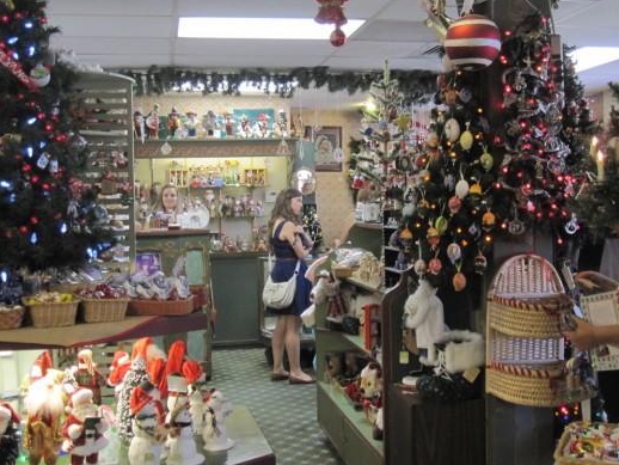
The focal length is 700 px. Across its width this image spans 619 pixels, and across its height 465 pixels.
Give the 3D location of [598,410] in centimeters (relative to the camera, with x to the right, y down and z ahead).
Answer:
(145, 89, 354)

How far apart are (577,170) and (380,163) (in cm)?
244

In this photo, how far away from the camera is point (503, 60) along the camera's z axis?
323 centimetres

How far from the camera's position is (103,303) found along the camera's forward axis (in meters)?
2.78

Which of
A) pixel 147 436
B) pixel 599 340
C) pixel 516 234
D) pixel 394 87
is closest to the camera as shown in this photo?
pixel 599 340

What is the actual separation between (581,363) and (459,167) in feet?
3.52

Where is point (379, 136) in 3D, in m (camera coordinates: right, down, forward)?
(0.56, -0.77, 5.60)

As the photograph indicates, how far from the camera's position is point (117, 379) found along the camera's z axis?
10.3 feet

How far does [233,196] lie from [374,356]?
4780 mm

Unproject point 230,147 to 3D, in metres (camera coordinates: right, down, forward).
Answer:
(-0.93, -0.99, 8.20)

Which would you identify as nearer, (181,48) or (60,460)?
(60,460)

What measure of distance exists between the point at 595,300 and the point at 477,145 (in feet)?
3.95

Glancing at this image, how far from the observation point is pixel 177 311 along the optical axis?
2.91 meters

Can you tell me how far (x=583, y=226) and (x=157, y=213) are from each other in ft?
17.1

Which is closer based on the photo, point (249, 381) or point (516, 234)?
point (516, 234)

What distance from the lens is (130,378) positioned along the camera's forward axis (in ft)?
9.69

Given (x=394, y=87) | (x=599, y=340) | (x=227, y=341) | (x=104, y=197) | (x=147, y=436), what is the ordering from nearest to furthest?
(x=599, y=340), (x=147, y=436), (x=104, y=197), (x=394, y=87), (x=227, y=341)

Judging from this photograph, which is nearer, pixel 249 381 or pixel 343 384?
pixel 343 384

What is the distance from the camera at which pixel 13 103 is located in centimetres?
285

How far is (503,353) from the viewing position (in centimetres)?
330

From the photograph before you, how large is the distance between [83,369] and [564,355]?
7.36 ft

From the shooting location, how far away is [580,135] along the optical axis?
302 cm

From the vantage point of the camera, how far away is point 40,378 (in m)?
2.93
